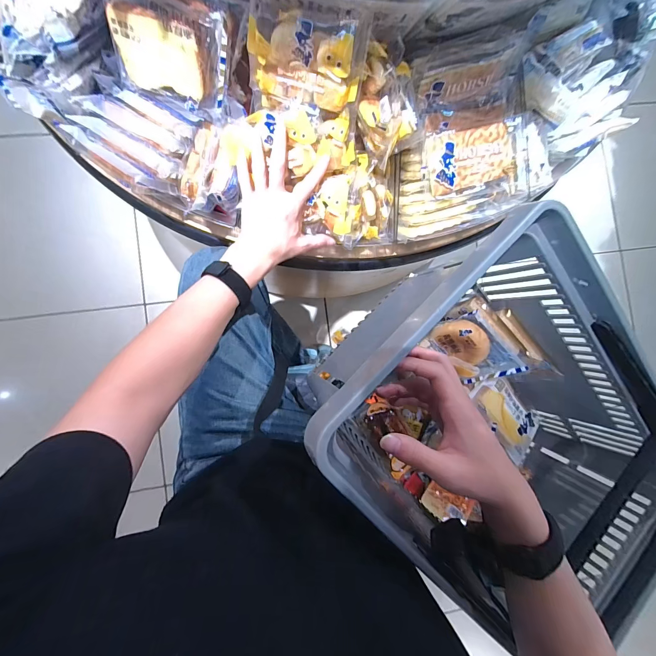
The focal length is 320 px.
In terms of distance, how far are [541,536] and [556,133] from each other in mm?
615

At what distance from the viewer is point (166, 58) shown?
38.1 cm

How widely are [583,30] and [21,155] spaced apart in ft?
5.085

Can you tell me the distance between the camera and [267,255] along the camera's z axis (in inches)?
15.97

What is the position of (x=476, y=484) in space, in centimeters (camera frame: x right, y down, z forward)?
(11.5, 12.1, 24.5)

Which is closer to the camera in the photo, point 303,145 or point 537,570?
point 537,570

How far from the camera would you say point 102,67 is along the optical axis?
0.426 meters

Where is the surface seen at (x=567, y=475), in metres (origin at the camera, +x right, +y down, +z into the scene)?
(0.392, 0.241, 0.520)

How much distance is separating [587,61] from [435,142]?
11.87 inches

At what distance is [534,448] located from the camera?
22.95 inches

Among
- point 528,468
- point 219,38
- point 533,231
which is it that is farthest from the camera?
point 528,468

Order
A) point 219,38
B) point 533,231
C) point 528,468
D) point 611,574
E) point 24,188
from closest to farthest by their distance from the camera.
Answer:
1. point 533,231
2. point 219,38
3. point 611,574
4. point 528,468
5. point 24,188

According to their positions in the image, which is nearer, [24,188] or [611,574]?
[611,574]

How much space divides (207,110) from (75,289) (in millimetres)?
1237

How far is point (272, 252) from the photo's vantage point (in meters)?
0.411

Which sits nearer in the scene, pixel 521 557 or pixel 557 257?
pixel 521 557

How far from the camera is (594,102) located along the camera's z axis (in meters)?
0.524

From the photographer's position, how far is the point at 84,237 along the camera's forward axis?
126.1cm

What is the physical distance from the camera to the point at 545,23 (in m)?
0.456

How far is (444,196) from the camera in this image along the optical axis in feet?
1.598

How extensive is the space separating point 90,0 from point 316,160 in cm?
29.5

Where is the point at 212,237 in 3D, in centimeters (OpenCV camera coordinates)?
(-20.1, -15.7, 55.0)

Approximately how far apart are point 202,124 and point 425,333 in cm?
41.2
